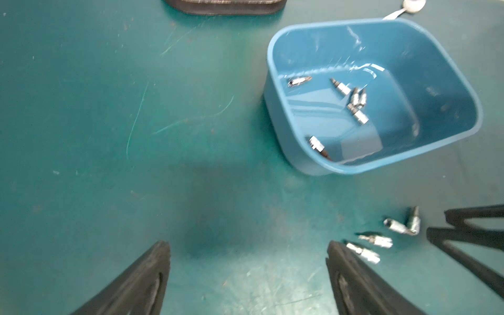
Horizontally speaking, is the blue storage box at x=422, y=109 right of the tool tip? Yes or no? yes
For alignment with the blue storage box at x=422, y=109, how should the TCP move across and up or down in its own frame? right by 9.7 inches; up by 1.1 inches
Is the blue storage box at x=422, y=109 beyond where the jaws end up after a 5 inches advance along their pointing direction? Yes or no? yes
